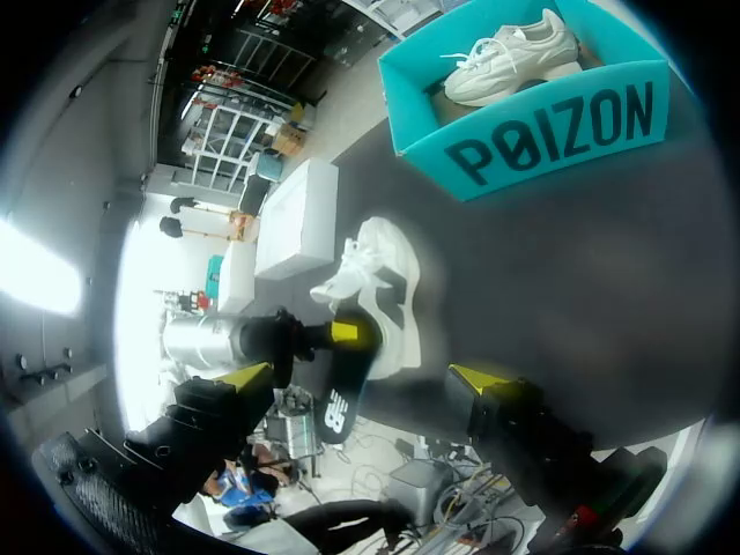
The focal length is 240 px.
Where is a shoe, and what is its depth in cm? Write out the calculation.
Pixel: (378, 268)
Opposite edges: (344, 246), (420, 356)
Size in the image = sqrt((420 - 344)**2 + (356 - 246)**2) = 134 px
Real size ~ 22.8 cm
Depth = focal length * real size / size in the image = 240 * 22.8 / 134 = 40.8 cm
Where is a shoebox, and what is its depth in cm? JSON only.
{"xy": [487, 158], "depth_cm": 24.8}
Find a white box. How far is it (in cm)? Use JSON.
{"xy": [298, 214], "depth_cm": 59.0}
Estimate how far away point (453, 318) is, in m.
0.354
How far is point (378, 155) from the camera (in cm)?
53.6
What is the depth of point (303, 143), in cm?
295.3
